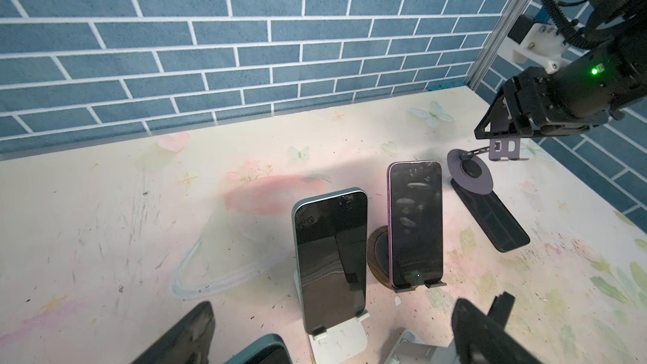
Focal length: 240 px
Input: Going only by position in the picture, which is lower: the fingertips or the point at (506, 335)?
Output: the point at (506, 335)
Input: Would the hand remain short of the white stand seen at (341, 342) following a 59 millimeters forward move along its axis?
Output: yep
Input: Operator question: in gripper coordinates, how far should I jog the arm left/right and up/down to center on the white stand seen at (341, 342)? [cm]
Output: right: 1.1 centimeters and down: 21.1 centimeters
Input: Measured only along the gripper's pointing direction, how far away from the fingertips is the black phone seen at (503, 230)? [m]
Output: 0.259 meters
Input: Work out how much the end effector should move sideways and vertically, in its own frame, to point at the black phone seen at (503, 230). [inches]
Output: right: 11.6 inches and down: 7.5 inches
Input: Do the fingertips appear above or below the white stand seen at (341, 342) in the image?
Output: above
